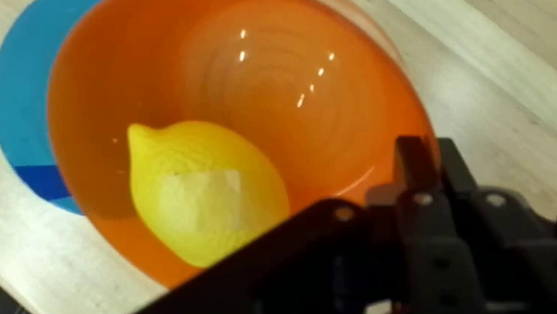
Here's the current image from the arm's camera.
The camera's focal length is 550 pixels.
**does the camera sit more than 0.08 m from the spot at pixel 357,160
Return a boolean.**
True

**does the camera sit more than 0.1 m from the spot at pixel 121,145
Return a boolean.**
True

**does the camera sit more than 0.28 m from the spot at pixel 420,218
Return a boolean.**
False

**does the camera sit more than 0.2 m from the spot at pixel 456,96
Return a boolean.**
True

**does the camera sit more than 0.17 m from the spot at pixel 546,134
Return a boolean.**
True

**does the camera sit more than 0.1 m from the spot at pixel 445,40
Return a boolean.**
True

